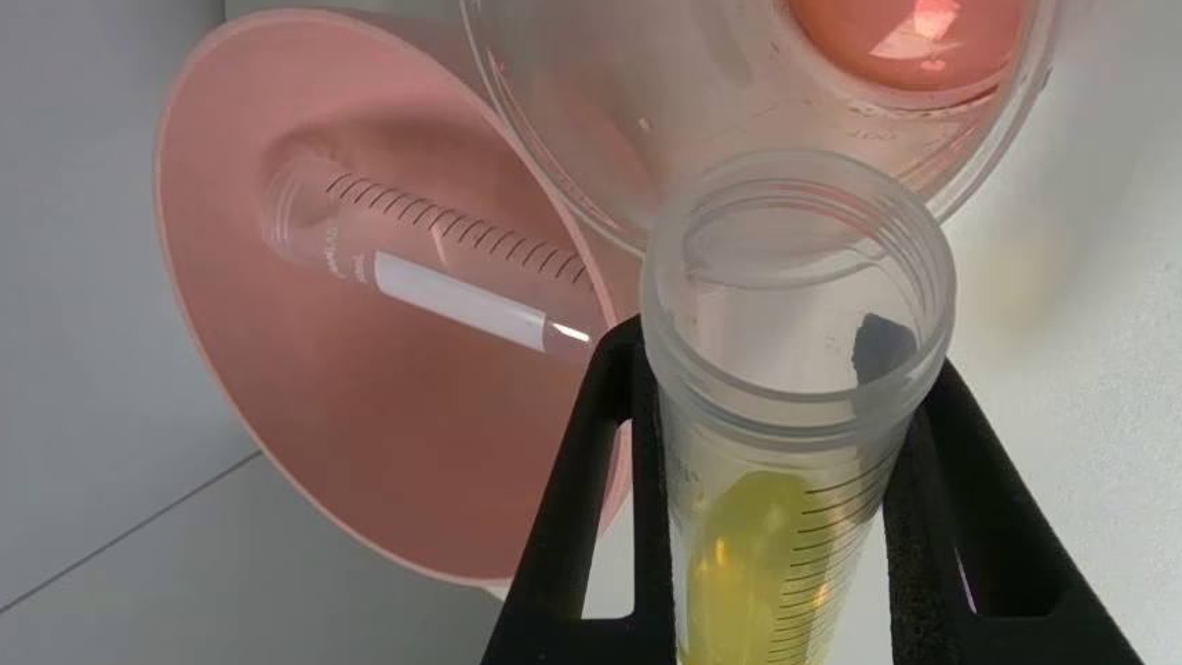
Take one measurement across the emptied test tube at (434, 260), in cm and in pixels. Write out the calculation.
Actual size: about 2.7 cm
Edges: (418, 305), (453, 210)
Size in the image = sqrt((453 - 418)^2 + (305 - 210)^2) = 101 px
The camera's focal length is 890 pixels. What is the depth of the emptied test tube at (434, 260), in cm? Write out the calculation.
Distance from the camera = focal length * actual size / size in the image = 890 * 2.7 / 101 = 23.8 cm
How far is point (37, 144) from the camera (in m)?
0.26
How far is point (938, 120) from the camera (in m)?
0.21
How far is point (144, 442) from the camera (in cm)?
35.4
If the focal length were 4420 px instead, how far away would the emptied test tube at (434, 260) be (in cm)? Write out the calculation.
Distance from the camera = focal length * actual size / size in the image = 4420 * 2.7 / 101 = 118.2 cm
